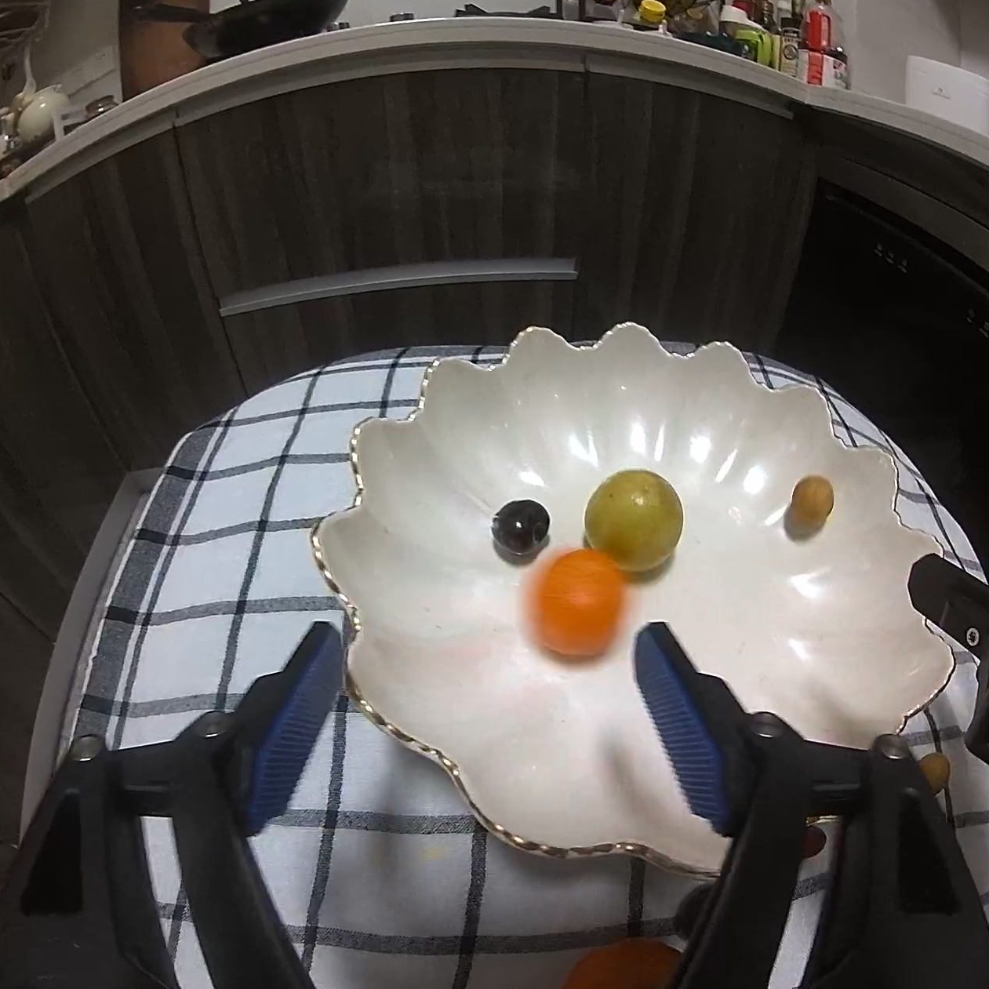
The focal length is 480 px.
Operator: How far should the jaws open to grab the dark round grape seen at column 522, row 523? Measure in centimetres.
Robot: Close to 2.7 centimetres.
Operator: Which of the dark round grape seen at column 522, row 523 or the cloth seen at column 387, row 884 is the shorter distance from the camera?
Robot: Going with the cloth.
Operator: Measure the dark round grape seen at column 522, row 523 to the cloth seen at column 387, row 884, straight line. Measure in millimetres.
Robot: Close to 169 millimetres.
